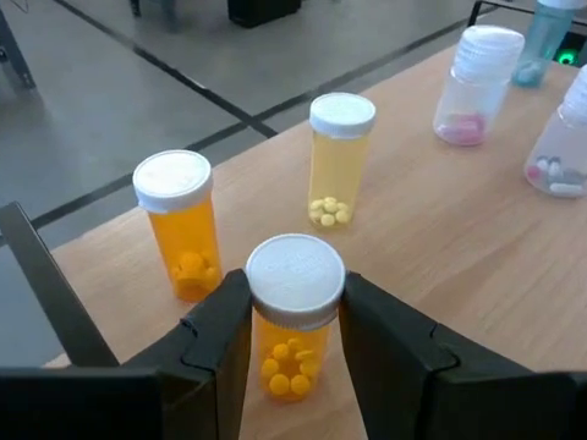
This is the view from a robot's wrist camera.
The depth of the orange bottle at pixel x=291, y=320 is 0.096 m.
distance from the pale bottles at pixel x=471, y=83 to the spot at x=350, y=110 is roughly 0.112 m
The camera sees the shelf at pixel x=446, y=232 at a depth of 0.199 m.
